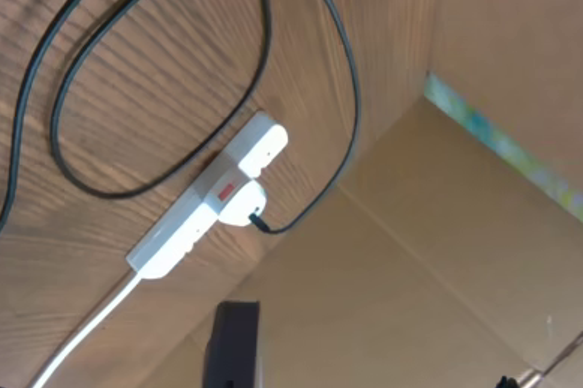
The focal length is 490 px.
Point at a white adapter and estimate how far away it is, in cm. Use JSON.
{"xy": [224, 196], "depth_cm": 45.8}
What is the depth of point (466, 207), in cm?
79.0
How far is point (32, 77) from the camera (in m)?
0.241
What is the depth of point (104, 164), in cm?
36.3
